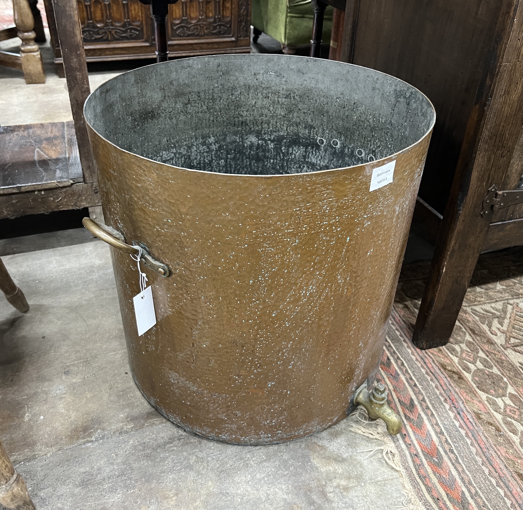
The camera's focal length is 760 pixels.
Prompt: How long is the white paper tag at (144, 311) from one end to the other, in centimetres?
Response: 6.8 cm

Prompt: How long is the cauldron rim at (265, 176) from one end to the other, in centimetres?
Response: 46.5 cm

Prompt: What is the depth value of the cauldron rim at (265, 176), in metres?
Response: 0.968 m

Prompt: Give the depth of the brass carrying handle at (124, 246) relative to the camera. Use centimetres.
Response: 106.3 cm

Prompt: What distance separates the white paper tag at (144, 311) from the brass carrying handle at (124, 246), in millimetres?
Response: 119 mm

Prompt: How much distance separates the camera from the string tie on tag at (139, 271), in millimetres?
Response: 1110 mm

